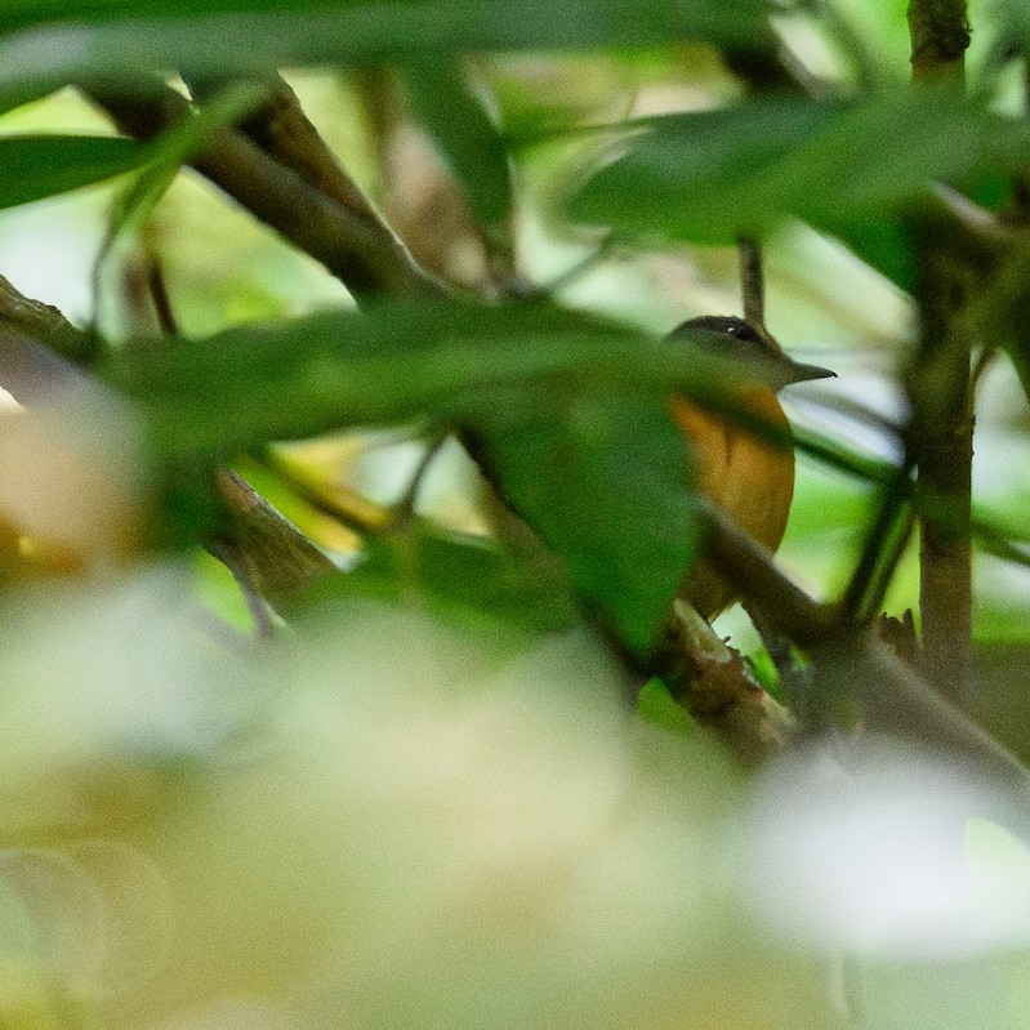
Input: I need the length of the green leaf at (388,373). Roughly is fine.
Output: ~13 cm
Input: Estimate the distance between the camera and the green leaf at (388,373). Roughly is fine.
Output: ~52 cm
